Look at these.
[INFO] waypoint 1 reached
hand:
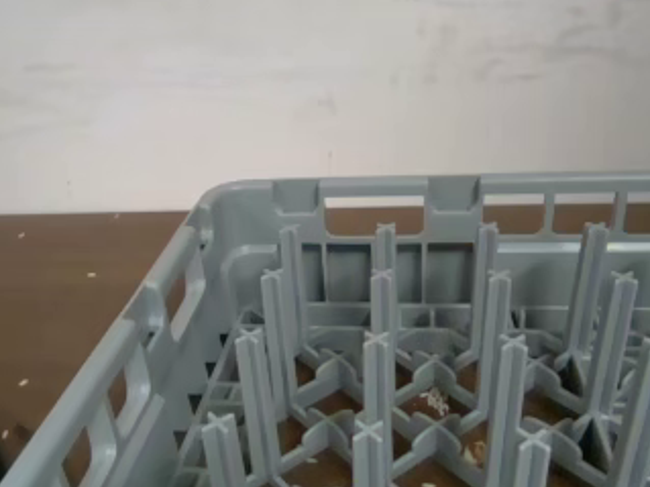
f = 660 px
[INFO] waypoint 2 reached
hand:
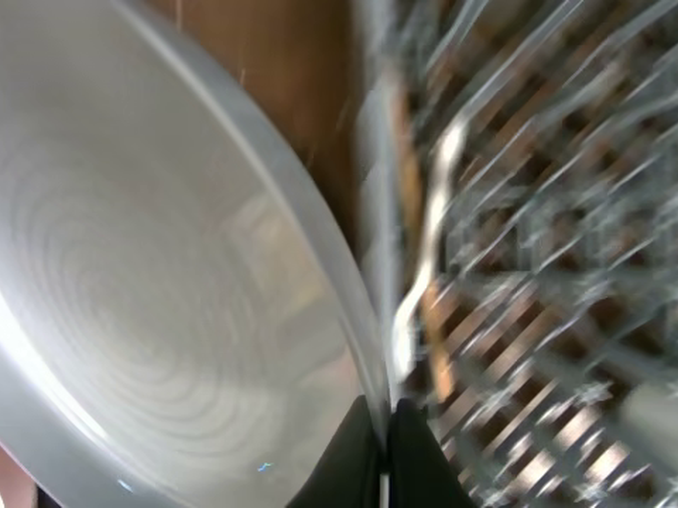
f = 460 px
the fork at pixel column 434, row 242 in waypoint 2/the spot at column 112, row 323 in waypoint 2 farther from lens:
The fork at pixel column 434, row 242 in waypoint 2.
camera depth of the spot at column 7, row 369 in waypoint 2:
169 mm.
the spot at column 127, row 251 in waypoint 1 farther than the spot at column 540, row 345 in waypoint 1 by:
182 mm.
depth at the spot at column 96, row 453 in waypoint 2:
167 mm.
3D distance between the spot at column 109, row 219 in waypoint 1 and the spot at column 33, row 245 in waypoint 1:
78 mm.
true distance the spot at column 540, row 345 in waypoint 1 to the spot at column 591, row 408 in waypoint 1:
65 mm.
